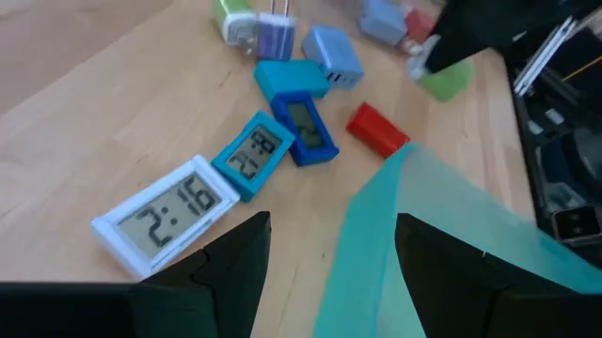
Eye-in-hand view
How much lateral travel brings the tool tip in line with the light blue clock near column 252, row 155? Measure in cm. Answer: 5 centimetres left
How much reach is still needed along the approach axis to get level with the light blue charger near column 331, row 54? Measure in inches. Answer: 8 inches
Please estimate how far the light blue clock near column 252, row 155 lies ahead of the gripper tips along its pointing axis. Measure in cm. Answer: 11 centimetres
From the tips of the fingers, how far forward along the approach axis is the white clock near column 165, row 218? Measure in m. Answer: 0.04 metres
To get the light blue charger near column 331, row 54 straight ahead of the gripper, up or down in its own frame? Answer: up
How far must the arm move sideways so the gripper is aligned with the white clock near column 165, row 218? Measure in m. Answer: 0.08 metres left
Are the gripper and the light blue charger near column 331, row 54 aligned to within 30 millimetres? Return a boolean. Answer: false
